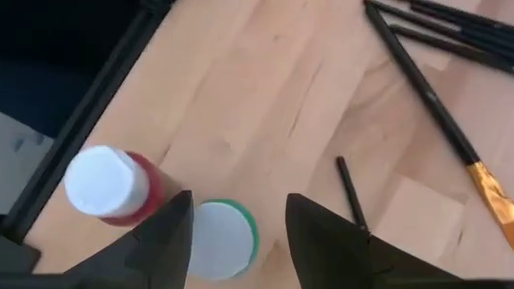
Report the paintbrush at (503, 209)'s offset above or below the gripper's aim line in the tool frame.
Down by 32 mm
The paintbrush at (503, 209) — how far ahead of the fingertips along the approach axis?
Approximately 75 mm
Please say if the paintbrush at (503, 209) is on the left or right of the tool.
Right
